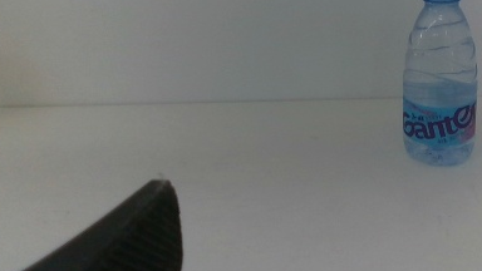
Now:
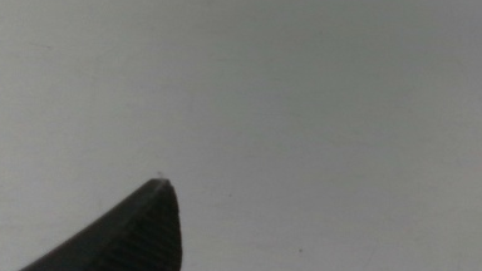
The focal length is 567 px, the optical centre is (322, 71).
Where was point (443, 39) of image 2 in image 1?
[358, 163]
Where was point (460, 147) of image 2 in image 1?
[376, 230]
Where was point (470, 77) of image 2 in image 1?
[379, 185]
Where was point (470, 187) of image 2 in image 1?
[385, 253]
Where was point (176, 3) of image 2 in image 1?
[157, 168]
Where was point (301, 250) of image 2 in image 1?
out of view
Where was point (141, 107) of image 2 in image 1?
hidden
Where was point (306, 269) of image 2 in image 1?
out of view
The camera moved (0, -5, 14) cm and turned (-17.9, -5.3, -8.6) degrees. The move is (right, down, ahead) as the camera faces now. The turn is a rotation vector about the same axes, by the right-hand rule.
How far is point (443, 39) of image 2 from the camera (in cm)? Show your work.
Match in image 1: (358, 163)
Lens distortion: small
With the camera's turn undone = (358, 163) rotated by (17.9, 5.3, 8.6) degrees = (410, -7)
Parallax in y = -7 - 39 = -46 px
Pixels from centre = -7 - 71 = -78 px
Depth = (focal length × move down - pixels from centre × move ahead) / parallax = (567 × (-5) - (-78) × 14) / (-46) = (-2835 - (-1092)) / (-46) = -1743 / (-46) = 37.9 cm
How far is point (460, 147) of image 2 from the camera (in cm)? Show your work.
Match in image 1: (376, 230)
Lens distortion: small
With the camera's turn undone = (376, 230) rotated by (17.9, 5.3, 8.6) degrees = (416, 60)
Parallax in y = 60 - 147 = -87 px
Pixels from centre = 60 - 71 = -11 px
Depth = (focal length × move down - pixels from centre × move ahead) / parallax = (567 × (-5) - (-11) × 14) / (-87) = (-2835 - (-154)) / (-87) = -2681 / (-87) = 30.8 cm
